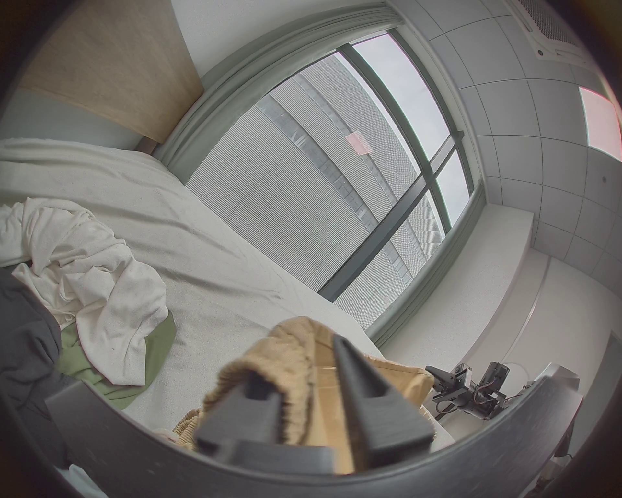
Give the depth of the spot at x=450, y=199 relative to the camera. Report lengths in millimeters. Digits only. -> 1622
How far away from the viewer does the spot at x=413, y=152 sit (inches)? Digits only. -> 52.1
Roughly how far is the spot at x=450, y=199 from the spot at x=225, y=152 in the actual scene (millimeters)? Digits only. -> 2346
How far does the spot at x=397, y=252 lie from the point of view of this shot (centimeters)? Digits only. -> 151.7
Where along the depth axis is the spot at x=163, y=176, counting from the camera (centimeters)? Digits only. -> 58.8
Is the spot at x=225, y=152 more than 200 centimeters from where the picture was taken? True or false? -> False
